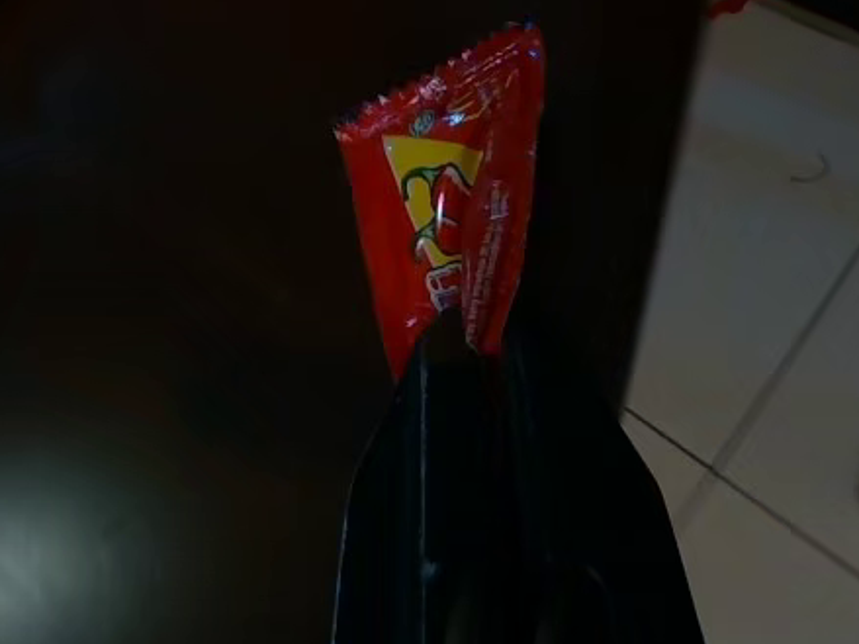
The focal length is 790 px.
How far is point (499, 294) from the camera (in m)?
0.10
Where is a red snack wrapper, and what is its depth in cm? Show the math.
Position in the image: (439, 153)
Endpoints: (359, 225), (530, 187)
Size in pixels = sqrt((530 - 359)^2 + (225 - 187)^2) = 175 px
Physical size: about 2.5 cm
Distance = focal length * physical size / size in pixels = 790 * 2.5 / 175 = 11.3 cm
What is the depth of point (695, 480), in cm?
78.2
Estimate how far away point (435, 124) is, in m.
0.11
